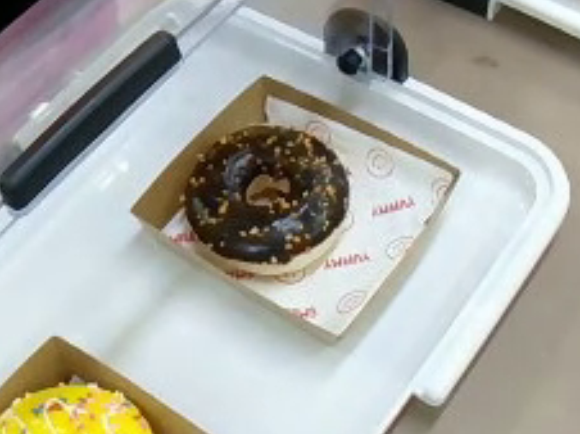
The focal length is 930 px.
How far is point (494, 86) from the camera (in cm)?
58.3
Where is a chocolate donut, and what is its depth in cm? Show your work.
Pixel: (270, 191)
Endpoints: (183, 201), (347, 201)
Span in the image = 347 - 183 = 164 px
Real span ≈ 9.2 cm
Distance = focal length * real span / span in the image = 930 * 9.2 / 164 = 52.2 cm
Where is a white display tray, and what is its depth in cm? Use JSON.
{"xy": [70, 268], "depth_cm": 52.9}
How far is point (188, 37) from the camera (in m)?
0.373
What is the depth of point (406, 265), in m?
0.508
